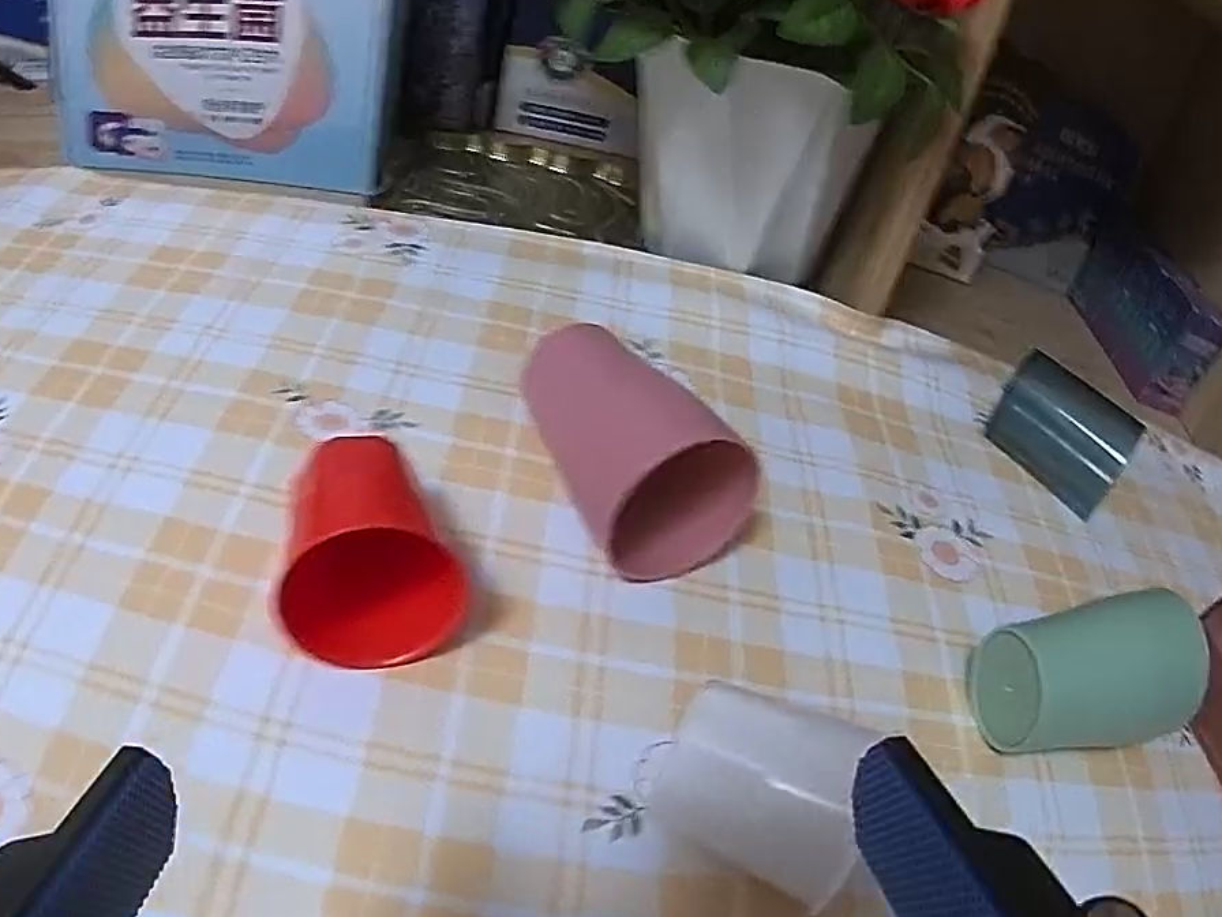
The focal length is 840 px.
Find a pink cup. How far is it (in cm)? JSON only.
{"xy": [623, 446], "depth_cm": 31.4}
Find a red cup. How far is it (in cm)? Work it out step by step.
Position in the image: (374, 588)
Edges: (303, 468), (407, 662)
Apparent size = √((407 - 303)² + (662 - 468)²) = 220 px
True size ≈ 8.0 cm
Depth = focal length × true size / apparent size = 840 × 8.0 / 220 = 30.5 cm
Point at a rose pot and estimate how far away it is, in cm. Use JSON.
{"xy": [753, 169], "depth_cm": 47.8}
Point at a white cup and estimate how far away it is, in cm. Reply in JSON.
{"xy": [753, 779], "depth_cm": 23.9}
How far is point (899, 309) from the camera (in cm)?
63.5
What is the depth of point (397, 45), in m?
0.56
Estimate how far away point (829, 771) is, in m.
0.23
